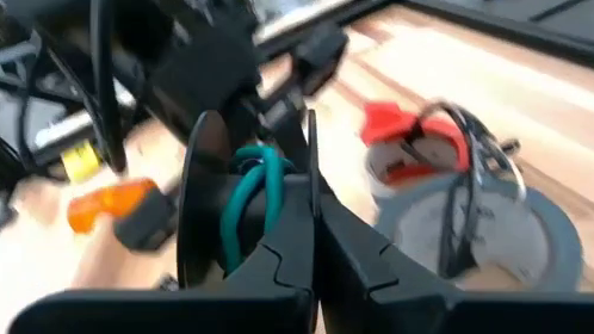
depth at the small black round puck at (205, 200): 0.118 metres
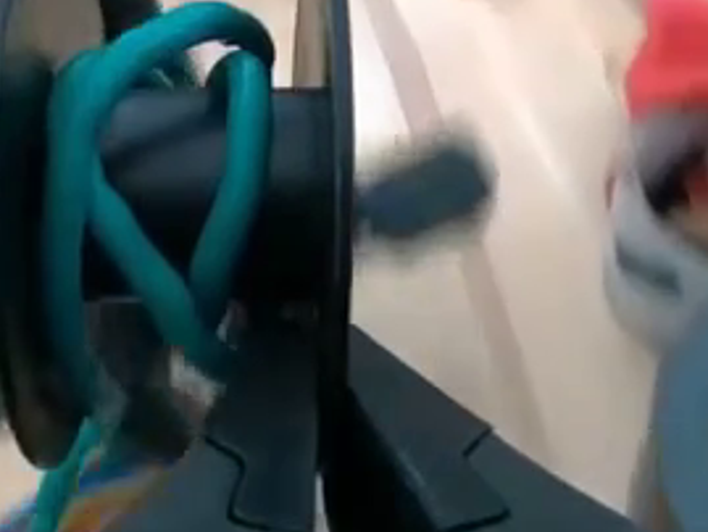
depth at pixel (185, 135): 0.109 metres
